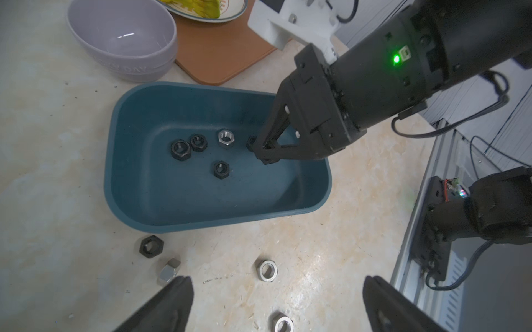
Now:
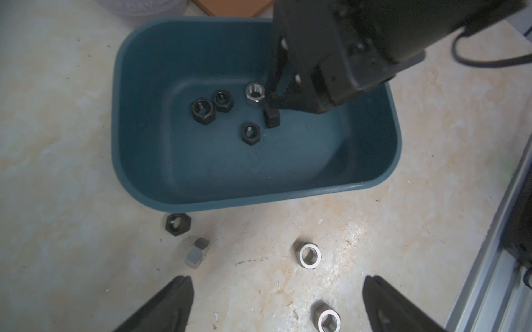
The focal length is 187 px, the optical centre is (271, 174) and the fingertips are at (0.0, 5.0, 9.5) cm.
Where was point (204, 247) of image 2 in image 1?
[176, 266]
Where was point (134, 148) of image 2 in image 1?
[120, 179]
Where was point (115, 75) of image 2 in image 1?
[112, 121]
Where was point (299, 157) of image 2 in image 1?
[260, 189]
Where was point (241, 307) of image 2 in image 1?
[207, 322]
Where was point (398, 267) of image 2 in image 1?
[338, 278]
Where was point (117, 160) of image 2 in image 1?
[109, 187]
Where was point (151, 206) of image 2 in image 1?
[134, 227]
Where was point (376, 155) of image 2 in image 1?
[316, 186]
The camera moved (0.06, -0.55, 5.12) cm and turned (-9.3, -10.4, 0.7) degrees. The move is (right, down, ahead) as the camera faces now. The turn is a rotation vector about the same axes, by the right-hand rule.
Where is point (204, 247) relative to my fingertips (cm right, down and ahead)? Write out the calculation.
In image 1: (176, 266)
Lens distortion: small, but non-square pixels can throw off triangulation
Estimated depth ~ 17.0 cm
Right of the camera ~ -6.2 cm
Down from the camera ~ 6.2 cm
From the fingertips = (right, down, depth) - fingertips = (-6.2, 6.2, 17.0) - (0.0, 5.0, 9.5) = (-6.2, 1.2, 7.5) cm
Would the fingertips close on that exact spot? no
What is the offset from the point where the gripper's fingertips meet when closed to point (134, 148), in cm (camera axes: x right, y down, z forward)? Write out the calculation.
In image 1: (120, 179)
Lens distortion: small
With the camera's turn undone = (120, 179) rotated by (9.3, 10.4, -0.7) degrees = (168, 151)
Disparity in x = 168 - 134 = 34 px
Pixels from centre = 168 - 271 = -103 px
Depth = (focal length * move right - pixels from centre * move ahead) / disparity = (187 * 0.06 - (-103) * 5.12) / 34 = (11.22 - (-527.36)) / 34 = 538.58 / 34 = 15.8 cm
Right of the camera ~ -11.7 cm
Down from the camera ~ -2.0 cm
From the fingertips = (right, down, depth) - fingertips = (-11.7, -2.0, 15.8) - (0.0, 5.0, 9.5) = (-11.7, -7.0, 6.3) cm
Would the fingertips close on that exact spot? no
